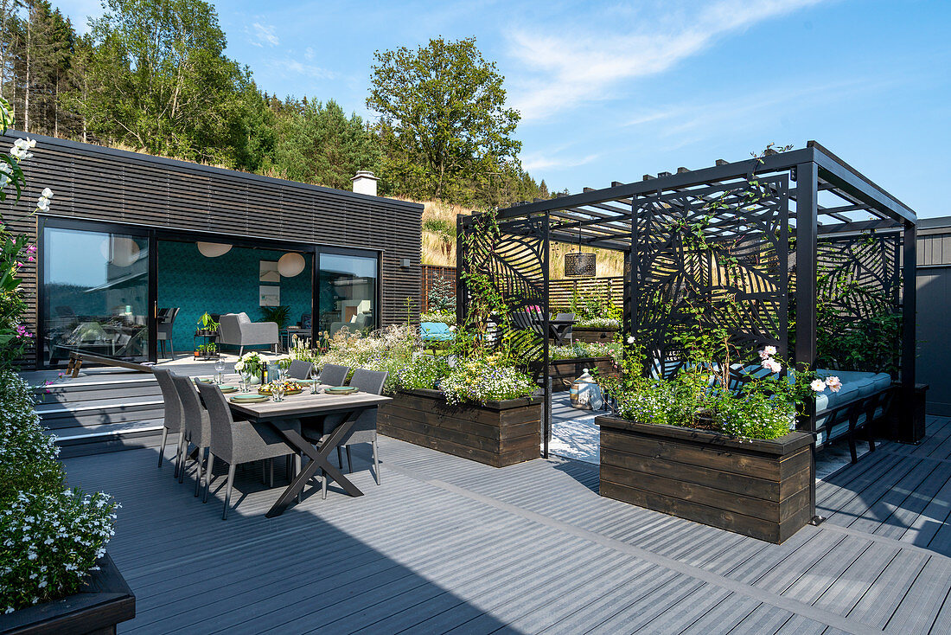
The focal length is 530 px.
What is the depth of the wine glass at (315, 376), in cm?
431.2
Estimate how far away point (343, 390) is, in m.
4.30
